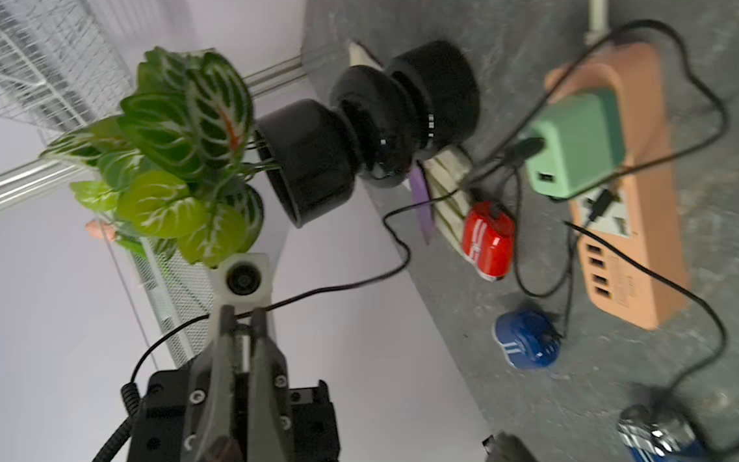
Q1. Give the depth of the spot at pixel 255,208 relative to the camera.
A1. ~268 millimeters

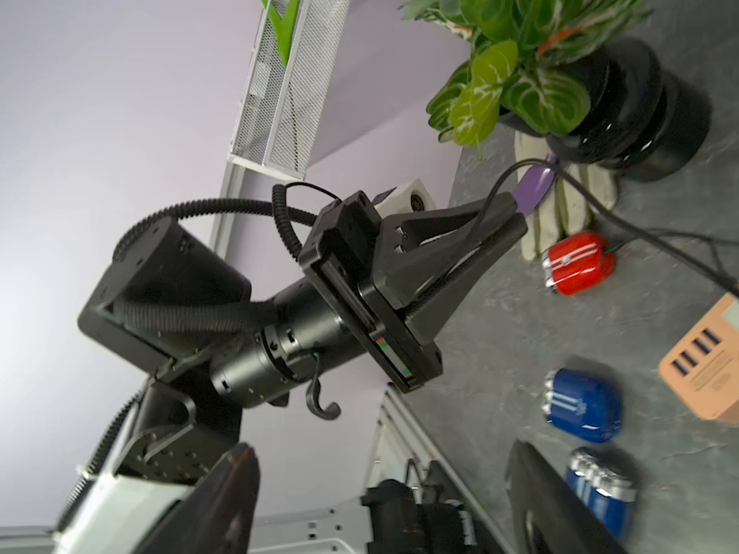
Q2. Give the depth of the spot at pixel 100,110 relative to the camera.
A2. ~568 millimeters

